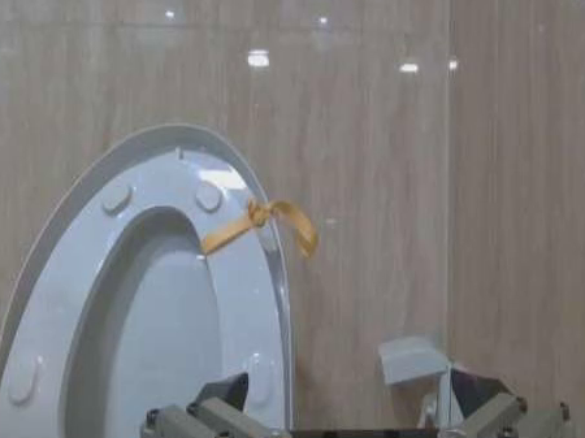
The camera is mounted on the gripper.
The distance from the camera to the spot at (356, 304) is 816 mm.
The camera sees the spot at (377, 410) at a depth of 772 mm.
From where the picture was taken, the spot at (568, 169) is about 389 mm away.
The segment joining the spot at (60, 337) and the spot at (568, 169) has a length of 617 mm.
